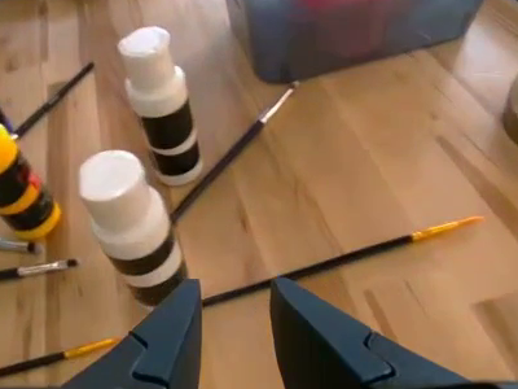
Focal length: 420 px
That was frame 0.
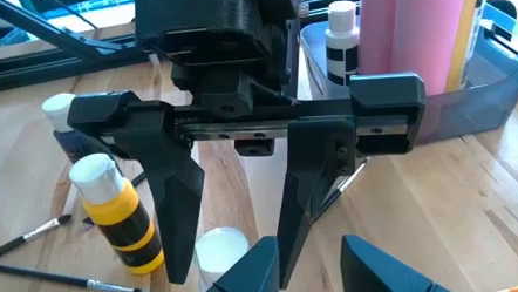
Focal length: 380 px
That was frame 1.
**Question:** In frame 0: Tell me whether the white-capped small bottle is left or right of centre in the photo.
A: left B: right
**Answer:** A

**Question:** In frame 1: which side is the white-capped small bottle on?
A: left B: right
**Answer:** B

